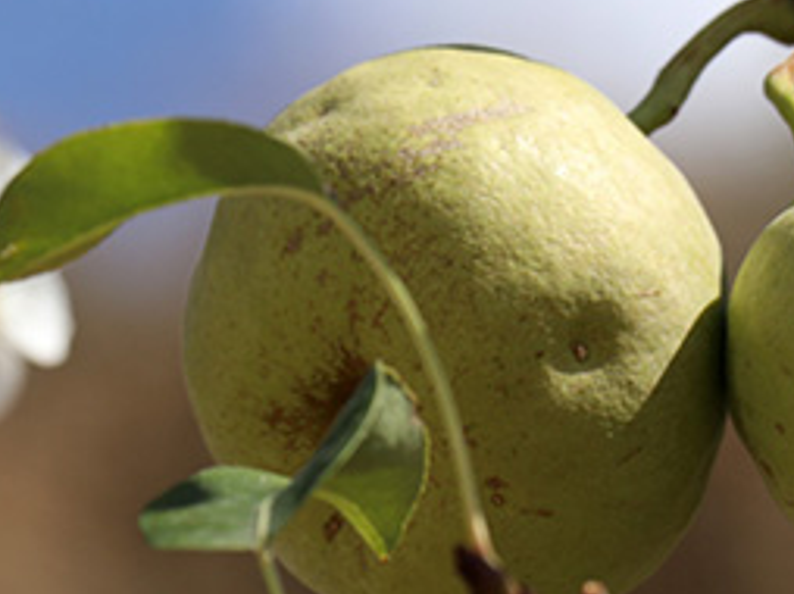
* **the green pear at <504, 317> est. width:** 6.0 centimeters
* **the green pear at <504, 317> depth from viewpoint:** 30.8 centimeters
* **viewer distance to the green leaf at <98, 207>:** 28.0 centimeters
